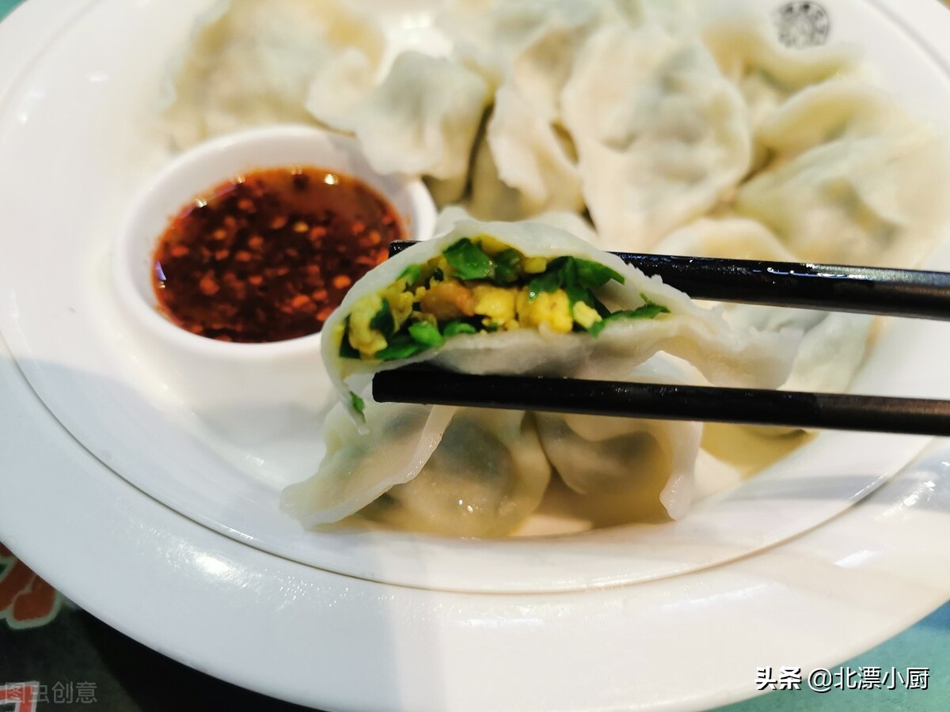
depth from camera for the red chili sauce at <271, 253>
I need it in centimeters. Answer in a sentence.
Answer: The range from the camera to the red chili sauce at <271, 253> is 20.3cm.
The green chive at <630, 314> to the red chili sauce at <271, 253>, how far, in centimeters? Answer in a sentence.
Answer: The 3D distance between the green chive at <630, 314> and the red chili sauce at <271, 253> comes to 10.3cm.
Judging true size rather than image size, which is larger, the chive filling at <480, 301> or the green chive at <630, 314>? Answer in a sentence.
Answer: Taking the chive filling at <480, 301> and the green chive at <630, 314> at their real sizes, the bigger is the chive filling.
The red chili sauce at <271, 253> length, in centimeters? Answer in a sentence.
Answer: From one end to the other, the red chili sauce at <271, 253> is roughly 5.6cm.
